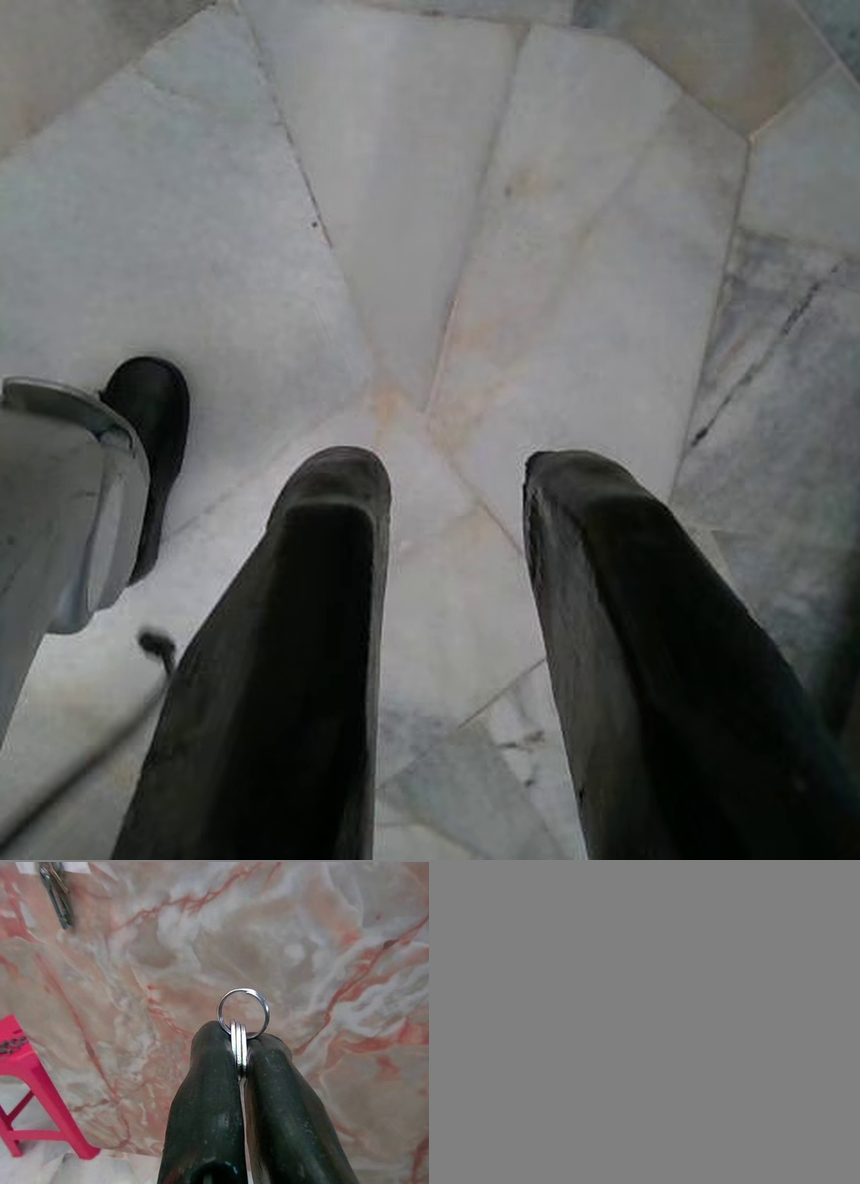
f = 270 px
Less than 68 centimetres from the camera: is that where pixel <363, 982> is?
Yep
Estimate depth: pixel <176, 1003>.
39.3 centimetres
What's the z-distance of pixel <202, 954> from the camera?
34.6 centimetres
